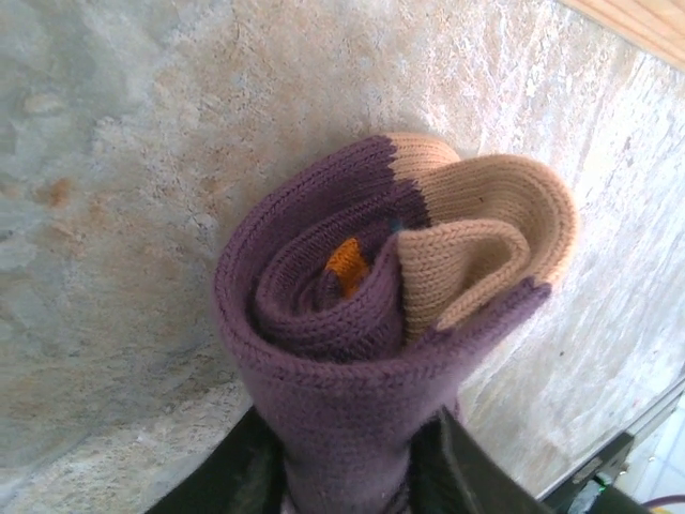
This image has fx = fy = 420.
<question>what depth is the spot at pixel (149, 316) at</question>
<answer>Around 8.6 cm.</answer>
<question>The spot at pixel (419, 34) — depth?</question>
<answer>I'd say 10.2 cm.</answer>
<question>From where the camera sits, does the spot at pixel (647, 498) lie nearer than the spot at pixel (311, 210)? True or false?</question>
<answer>false</answer>
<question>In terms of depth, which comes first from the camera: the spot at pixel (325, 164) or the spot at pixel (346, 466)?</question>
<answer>It looks like the spot at pixel (346, 466) is nearer.</answer>
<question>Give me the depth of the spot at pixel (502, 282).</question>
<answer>Its depth is about 7.8 cm.</answer>
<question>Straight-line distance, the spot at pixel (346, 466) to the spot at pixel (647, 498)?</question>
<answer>approx 74.7 cm</answer>
